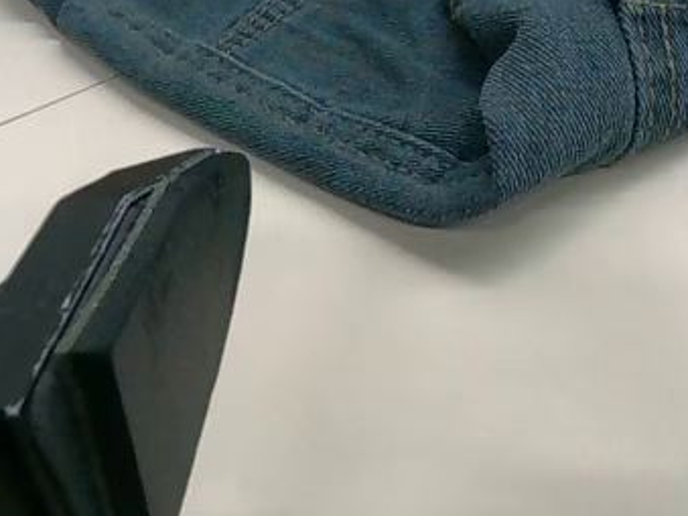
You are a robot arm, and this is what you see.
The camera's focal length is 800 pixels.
> How much distance separates the camera from the spot at x=516, y=53?
16.8 cm.
> What is the distance between the camera and the spot at x=630, y=279?
14.9 cm.
> Let me know the depth of the spot at x=388, y=222.
17.8 cm.
> Which one is less deep in the scene, the spot at x=341, y=165 or the spot at x=662, y=508?
The spot at x=662, y=508.
> Say the depth of the spot at x=341, y=405.
15.0 cm.
> Tell me how far into the scene the spot at x=486, y=157 sits, measured from the camera.
17.3 cm.
